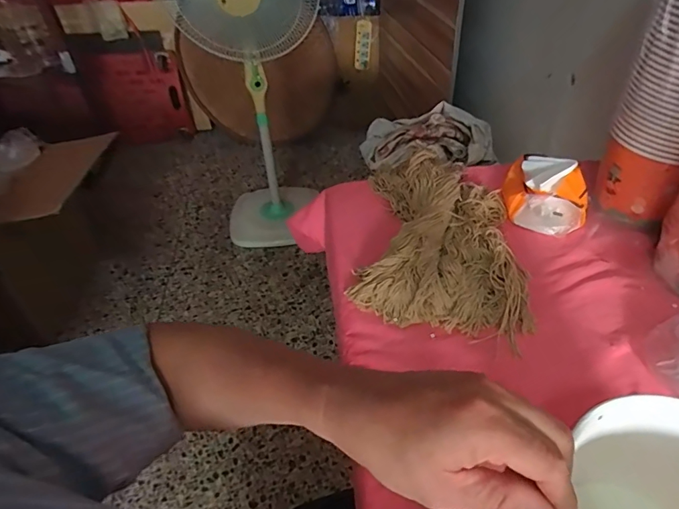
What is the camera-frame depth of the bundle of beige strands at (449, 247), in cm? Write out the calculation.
Opposite edges: (432, 151), (432, 327)
Actual size across the line of sight: about 26.1 cm
Size in the image = 327 - 151 = 176 px
Focal length: about 460 px
Depth = focal length * actual size / size in the image = 460 * 26.1 / 176 = 68.2 cm
